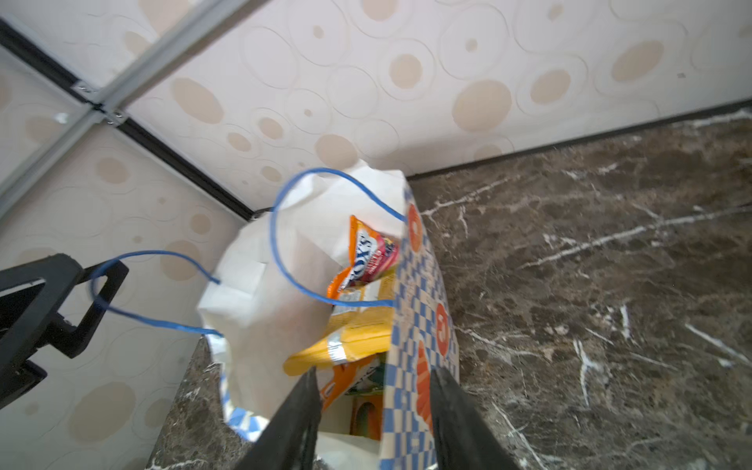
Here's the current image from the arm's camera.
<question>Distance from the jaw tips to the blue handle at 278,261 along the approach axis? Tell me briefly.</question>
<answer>Looks like 24.3 cm.</answer>
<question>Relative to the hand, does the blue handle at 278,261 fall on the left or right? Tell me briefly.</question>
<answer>Left, no doubt.</answer>
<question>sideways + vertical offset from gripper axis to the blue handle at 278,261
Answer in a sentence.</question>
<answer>The gripper should go 13.4 cm left and 10.5 cm down.</answer>
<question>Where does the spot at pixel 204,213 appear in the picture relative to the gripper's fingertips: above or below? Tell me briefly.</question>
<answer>In the picture, the spot at pixel 204,213 is above the gripper's fingertips.</answer>
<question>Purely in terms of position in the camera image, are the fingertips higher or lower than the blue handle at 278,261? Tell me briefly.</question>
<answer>In the camera image, the fingertips appear lower than the blue handle at 278,261.</answer>
